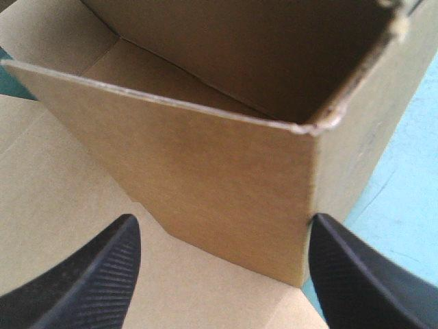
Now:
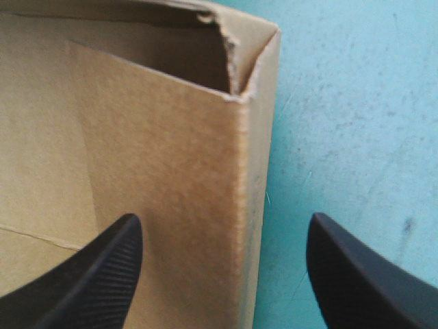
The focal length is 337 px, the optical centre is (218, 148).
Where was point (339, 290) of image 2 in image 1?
on the gripper
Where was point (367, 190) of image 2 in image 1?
out of view
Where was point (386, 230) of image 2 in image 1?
out of view
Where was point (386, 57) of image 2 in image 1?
out of view
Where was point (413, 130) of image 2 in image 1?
out of view
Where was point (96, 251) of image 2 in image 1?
on the gripper
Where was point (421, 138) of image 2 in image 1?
out of view
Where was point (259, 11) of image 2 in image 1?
out of view
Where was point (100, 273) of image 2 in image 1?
on the gripper
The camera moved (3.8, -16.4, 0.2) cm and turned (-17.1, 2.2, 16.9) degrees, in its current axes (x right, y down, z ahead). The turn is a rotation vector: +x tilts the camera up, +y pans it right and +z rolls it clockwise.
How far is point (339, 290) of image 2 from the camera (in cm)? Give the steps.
Same point in image 1: it moves with the camera, so can't triangulate
Estimated depth ≈ 9.3 cm
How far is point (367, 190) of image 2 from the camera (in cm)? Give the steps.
Same point in image 1: out of view, so can't triangulate
Estimated depth ≈ 24.0 cm
